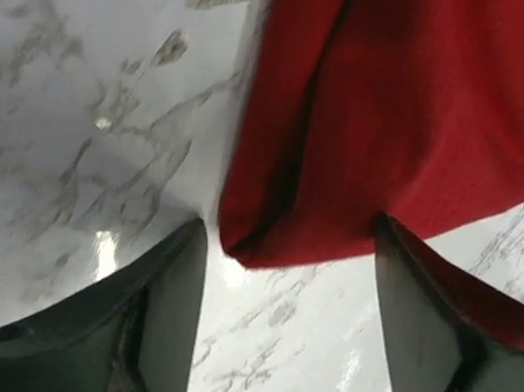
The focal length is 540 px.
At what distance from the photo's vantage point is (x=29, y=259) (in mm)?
129

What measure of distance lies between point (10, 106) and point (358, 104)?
0.248 ft

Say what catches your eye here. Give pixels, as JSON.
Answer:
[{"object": "cloth", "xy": [492, 34]}]

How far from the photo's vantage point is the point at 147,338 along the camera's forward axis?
0.090 metres

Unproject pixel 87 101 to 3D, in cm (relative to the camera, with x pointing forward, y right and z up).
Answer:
(11.0, -3.5, 1.9)

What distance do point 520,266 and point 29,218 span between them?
0.306 m

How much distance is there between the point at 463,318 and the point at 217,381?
156mm

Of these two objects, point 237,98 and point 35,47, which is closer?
point 35,47

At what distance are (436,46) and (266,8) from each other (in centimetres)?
4.0

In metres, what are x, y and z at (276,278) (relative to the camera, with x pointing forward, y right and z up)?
(0.190, 0.005, -0.028)

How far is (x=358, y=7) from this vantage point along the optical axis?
0.123 meters

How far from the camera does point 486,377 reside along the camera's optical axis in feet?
0.198

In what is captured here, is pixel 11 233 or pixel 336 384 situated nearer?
pixel 11 233

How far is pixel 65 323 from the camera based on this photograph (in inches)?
3.11

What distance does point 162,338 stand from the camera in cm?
9.9

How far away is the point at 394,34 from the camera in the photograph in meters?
0.121

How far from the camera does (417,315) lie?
0.306 feet

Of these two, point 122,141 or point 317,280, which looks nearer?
point 122,141
